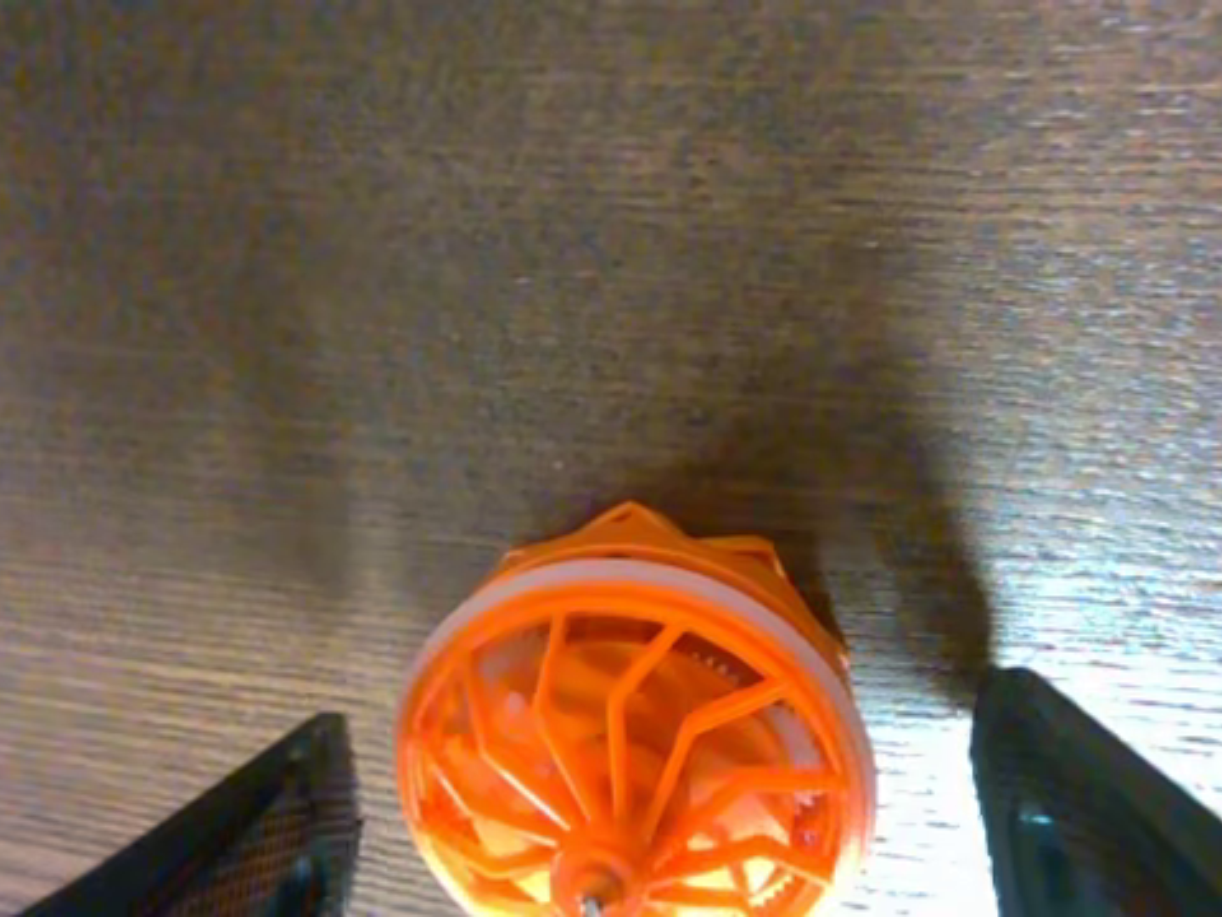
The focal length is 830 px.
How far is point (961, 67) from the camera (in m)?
0.085
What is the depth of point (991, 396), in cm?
9.3
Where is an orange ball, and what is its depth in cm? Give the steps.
Position in the image: (632, 739)
Endpoints: (400, 709), (854, 709)
Size in pixels = 854 - 400 = 454 px
True size: about 4.8 cm
Distance = focal length * true size / size in pixels = 830 * 4.8 / 454 = 8.8 cm
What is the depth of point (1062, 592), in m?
0.097
